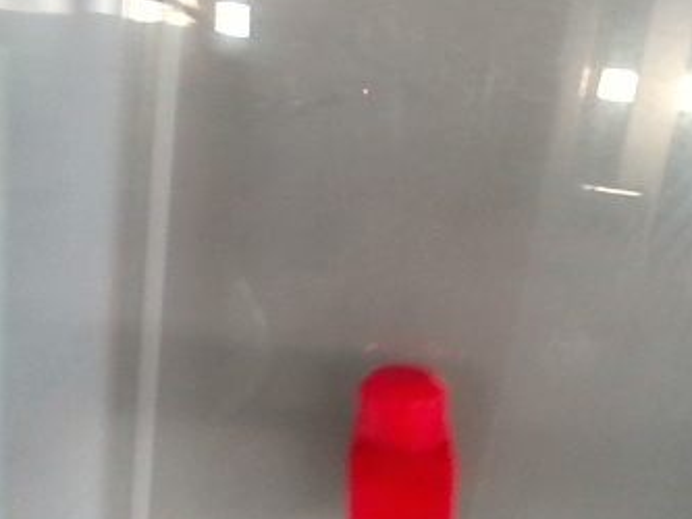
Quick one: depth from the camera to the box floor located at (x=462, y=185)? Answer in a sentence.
From the lens, the box floor located at (x=462, y=185) is about 243 millimeters away.

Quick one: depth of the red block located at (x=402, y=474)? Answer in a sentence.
From the lens, the red block located at (x=402, y=474) is about 227 millimeters away.

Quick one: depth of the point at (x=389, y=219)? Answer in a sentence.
From the lens, the point at (x=389, y=219) is about 247 millimeters away.

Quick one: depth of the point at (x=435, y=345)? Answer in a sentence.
From the lens, the point at (x=435, y=345) is about 254 millimeters away.

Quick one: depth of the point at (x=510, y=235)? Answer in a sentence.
From the lens, the point at (x=510, y=235) is about 246 millimeters away.

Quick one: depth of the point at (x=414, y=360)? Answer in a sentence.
From the lens, the point at (x=414, y=360) is about 256 millimeters away.

